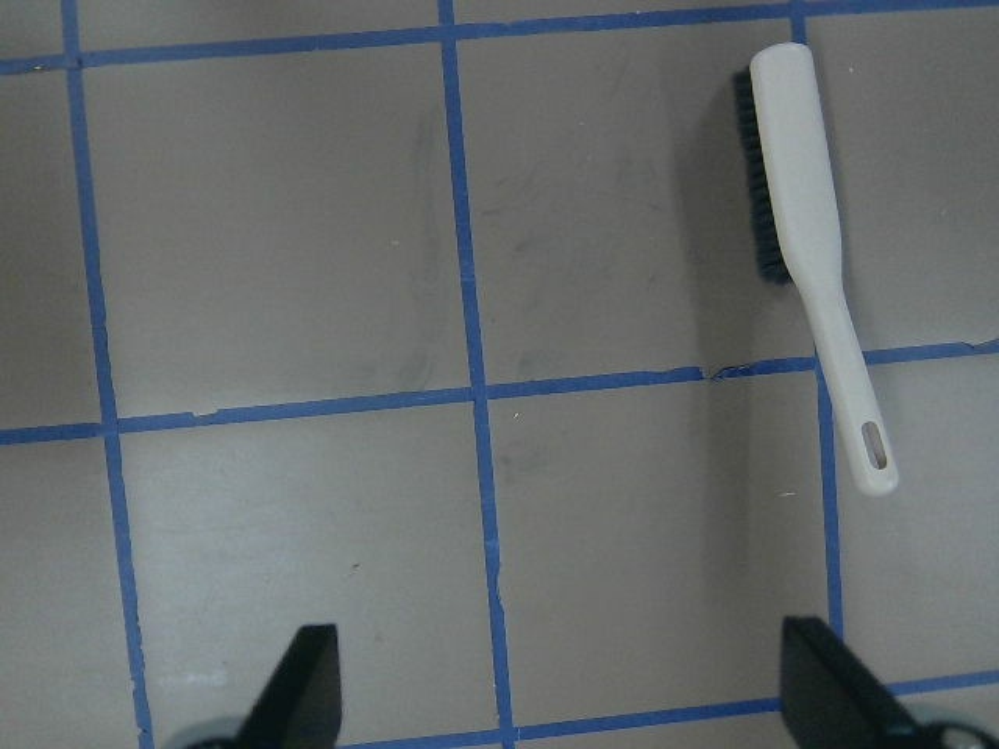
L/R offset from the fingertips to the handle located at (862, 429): right by 20 cm
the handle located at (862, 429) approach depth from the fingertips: 26 cm
